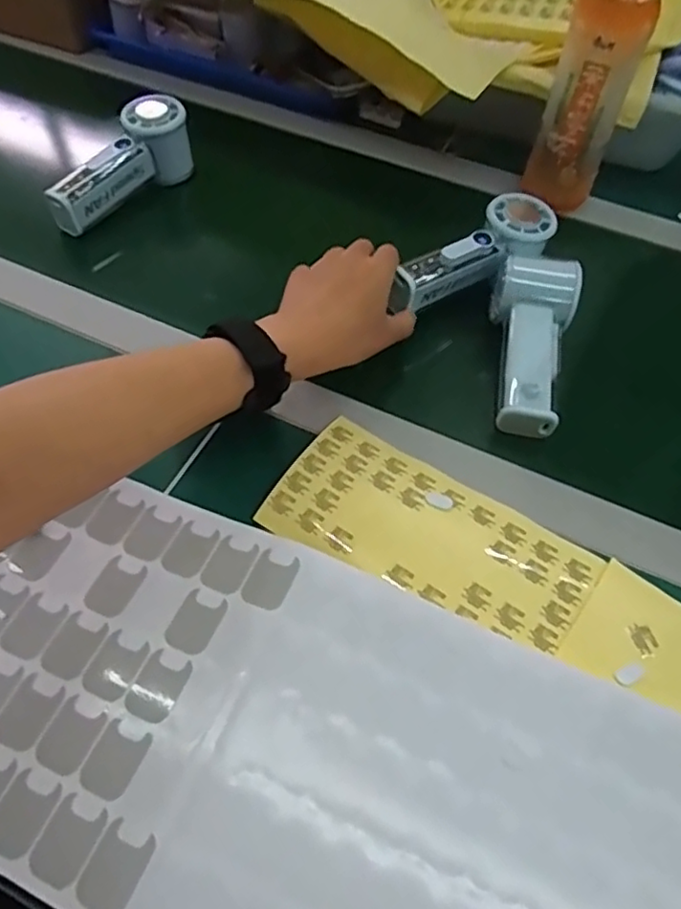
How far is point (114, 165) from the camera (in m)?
0.54
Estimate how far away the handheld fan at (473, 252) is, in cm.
50.5
